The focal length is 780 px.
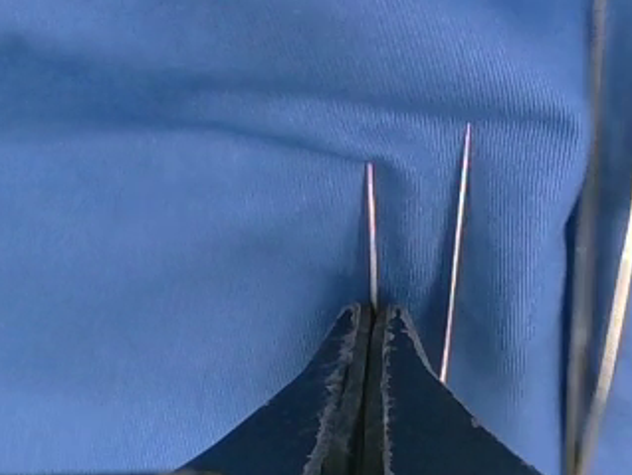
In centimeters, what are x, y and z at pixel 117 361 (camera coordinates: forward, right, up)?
(15.6, -3.7, -2.4)

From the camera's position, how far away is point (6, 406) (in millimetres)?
160

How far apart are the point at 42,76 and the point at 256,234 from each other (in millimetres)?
45

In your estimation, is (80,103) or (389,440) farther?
(80,103)

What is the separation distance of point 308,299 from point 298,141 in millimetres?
31

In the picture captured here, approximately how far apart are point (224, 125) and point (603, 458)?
0.338ft

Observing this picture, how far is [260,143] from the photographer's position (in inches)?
5.46

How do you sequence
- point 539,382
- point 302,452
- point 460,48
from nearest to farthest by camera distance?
1. point 302,452
2. point 460,48
3. point 539,382

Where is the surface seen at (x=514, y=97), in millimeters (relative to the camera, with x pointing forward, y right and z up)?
(127, 33, 24)

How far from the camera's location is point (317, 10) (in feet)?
0.41

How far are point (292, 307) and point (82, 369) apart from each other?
0.04m

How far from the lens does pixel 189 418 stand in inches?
6.19

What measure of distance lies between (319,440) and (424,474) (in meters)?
0.01

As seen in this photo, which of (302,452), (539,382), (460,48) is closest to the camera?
(302,452)

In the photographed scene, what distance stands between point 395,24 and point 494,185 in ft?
0.11

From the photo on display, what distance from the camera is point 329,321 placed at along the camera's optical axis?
14.9 cm

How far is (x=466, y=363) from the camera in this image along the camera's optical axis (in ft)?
0.49

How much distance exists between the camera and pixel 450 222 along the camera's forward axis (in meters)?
0.14

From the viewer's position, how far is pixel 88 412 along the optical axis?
0.16 m

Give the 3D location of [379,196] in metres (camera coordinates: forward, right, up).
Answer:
(0.139, 0.012, 0.007)

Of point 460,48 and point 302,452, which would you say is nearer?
point 302,452

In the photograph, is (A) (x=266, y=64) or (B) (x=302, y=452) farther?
(A) (x=266, y=64)

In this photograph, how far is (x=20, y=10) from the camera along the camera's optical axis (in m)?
0.13
